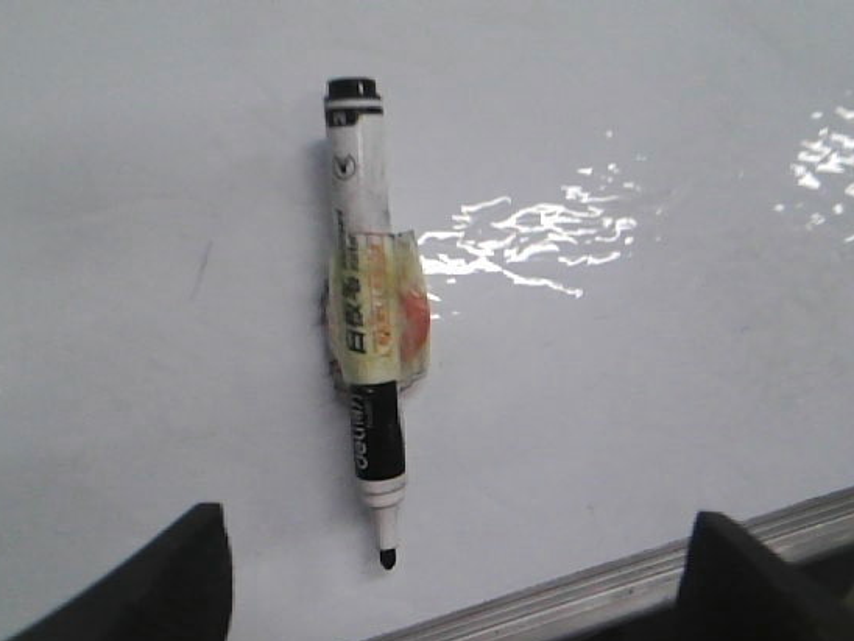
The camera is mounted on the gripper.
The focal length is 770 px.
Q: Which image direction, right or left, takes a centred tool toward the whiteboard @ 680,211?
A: right
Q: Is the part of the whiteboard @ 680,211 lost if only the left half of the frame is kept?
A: yes
